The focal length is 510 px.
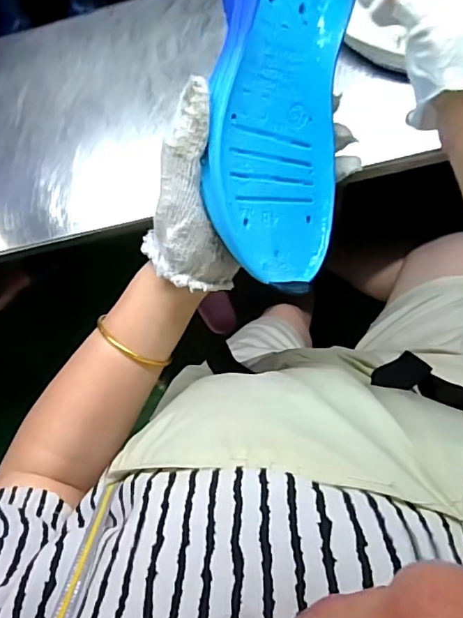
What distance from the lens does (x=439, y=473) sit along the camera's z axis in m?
0.248

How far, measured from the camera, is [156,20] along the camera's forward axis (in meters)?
0.580

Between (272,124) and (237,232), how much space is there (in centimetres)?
7.0

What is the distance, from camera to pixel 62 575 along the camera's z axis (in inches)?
8.79

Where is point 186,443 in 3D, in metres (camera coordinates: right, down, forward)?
(-0.026, 0.077, 0.276)

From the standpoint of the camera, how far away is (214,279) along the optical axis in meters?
0.343

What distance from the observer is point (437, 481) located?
24.4 cm

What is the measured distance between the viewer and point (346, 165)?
1.144ft

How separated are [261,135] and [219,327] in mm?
962

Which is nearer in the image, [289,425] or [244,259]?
[289,425]

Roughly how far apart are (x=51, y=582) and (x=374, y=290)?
28.05 inches

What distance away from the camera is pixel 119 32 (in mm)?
580

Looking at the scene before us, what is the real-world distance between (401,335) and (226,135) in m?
0.439

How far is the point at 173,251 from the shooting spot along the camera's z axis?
31.5 centimetres

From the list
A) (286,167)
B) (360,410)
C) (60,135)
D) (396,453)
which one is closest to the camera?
(396,453)

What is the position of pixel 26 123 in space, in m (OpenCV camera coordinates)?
(-0.235, -0.207, 0.585)

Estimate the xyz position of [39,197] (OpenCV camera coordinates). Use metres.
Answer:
(-0.221, -0.124, 0.579)

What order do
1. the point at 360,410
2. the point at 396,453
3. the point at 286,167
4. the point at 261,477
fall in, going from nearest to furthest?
the point at 261,477 → the point at 396,453 → the point at 360,410 → the point at 286,167

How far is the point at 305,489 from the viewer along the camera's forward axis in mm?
215

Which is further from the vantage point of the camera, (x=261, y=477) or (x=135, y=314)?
(x=135, y=314)

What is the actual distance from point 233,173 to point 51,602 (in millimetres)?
245

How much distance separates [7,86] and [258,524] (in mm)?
581

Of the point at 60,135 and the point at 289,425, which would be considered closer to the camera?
the point at 289,425
